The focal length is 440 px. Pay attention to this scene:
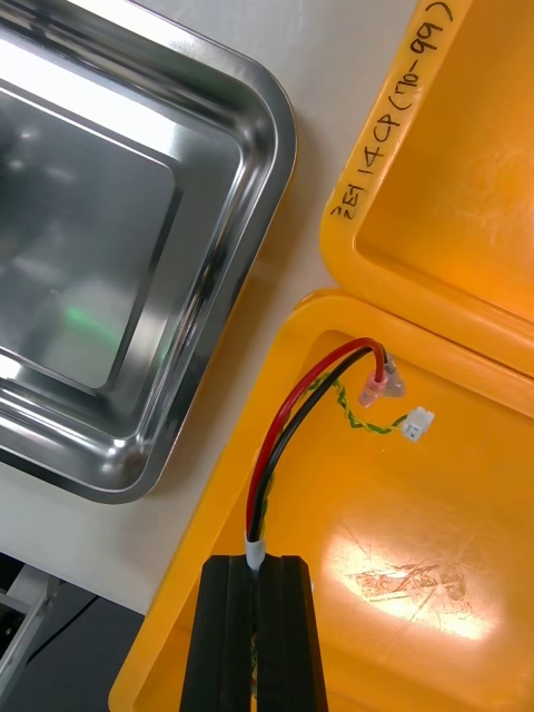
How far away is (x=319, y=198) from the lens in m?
0.23

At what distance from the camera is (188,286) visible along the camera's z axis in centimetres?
25.6

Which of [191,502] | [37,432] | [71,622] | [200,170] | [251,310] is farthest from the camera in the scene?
[71,622]

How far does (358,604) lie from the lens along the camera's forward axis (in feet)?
1.02

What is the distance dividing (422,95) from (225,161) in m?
0.11

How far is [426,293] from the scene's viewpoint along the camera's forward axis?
180 mm

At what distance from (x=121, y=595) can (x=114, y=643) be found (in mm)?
449

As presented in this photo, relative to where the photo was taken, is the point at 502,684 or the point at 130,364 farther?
the point at 502,684

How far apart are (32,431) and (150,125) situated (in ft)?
0.65

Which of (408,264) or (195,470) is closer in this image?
(408,264)

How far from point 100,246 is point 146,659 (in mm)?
244

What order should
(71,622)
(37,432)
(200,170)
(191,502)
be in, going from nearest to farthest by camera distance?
(200,170), (37,432), (191,502), (71,622)

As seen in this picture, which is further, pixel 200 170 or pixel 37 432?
pixel 37 432

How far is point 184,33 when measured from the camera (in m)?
0.19

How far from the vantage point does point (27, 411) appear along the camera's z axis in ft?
0.94

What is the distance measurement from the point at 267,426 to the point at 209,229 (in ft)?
0.38

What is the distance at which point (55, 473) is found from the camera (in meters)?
0.27

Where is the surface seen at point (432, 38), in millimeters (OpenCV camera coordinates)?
(61, -111, 152)

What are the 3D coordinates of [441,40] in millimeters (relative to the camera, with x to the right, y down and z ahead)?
(64, -110, 152)

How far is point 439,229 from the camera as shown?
23.2 cm

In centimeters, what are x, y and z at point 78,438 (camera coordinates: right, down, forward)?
(-11.6, 5.4, 28.3)

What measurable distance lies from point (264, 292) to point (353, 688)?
311mm

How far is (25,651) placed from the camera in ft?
1.85
